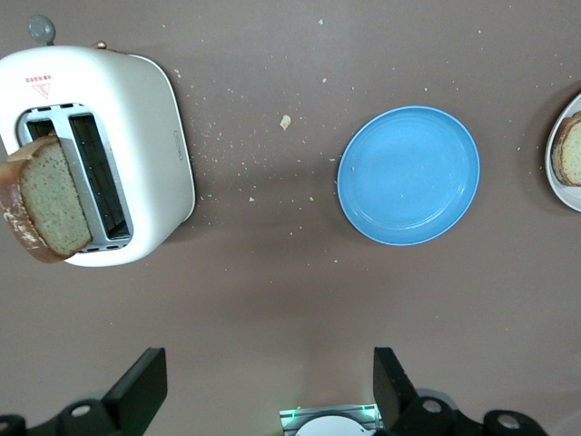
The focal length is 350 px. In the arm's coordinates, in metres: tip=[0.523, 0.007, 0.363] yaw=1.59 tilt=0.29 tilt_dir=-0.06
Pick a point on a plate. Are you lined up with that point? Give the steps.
Plate: pixel (408, 177)
Spot straight below the gripper: (291, 171)
Error right in the image ≈ 0.170 m
Error up in the image ≈ -0.011 m
Image right, in the arm's axes = (cos(yaw), sin(yaw)) = (cos(1.59), sin(1.59)) = (-0.019, 1.000)
Image up, in the arm's axes = (-sin(yaw), cos(yaw)) = (-1.000, -0.019)
Move = error right × image right + error up × image up = 0.170 × (-0.019, 1.000) + (-0.011) × (-1.000, -0.019) = (0.008, 0.170) m
Target = tip + move = (0.523, 0.007) + (0.008, 0.170) = (0.531, 0.177) m
Distance to move = √(0.008² + 0.170²) = 0.170 m
Lined up (within 0.02 m)? 0.170 ≥ 0.02, so no
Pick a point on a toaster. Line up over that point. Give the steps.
Toaster: pixel (105, 100)
Spot straight below the gripper: (291, 171)
Error right in the image ≈ -0.167 m
Error up in the image ≈ 0.108 m
Image right, in the arm's axes = (cos(yaw), sin(yaw)) = (cos(1.59), sin(1.59)) = (-0.019, 1.000)
Image up, in the arm's axes = (-sin(yaw), cos(yaw)) = (-1.000, -0.019)
Move = error right × image right + error up × image up = -0.167 × (-0.019, 1.000) + 0.108 × (-1.000, -0.019) = (-0.105, -0.169) m
Target = tip + move = (0.523, 0.007) + (-0.105, -0.169) = (0.418, -0.162) m
Distance to move = √((-0.105)² + (-0.169)²) = 0.199 m
Already lined up (within 0.02 m)? 0.199 ≥ 0.02, so no
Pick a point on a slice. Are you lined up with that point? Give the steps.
Slice: pixel (39, 195)
Spot straight below the gripper: (291, 171)
Error right in the image ≈ -0.213 m
Error up in the image ≈ 0.033 m, ignoring height (the point only appears below the landing spot because of the viewpoint)
Image right, in the arm's axes = (cos(yaw), sin(yaw)) = (cos(1.59), sin(1.59)) = (-0.019, 1.000)
Image up, in the arm's axes = (-sin(yaw), cos(yaw)) = (-1.000, -0.019)
Move = error right × image right + error up × image up = -0.213 × (-0.019, 1.000) + 0.033 × (-1.000, -0.019) = (-0.029, -0.214) m
Target = tip + move = (0.523, 0.007) + (-0.029, -0.214) = (0.494, -0.207) m
Distance to move = √((-0.029)² + (-0.214)²) = 0.216 m
Lined up (within 0.02 m)? 0.216 ≥ 0.02, so no
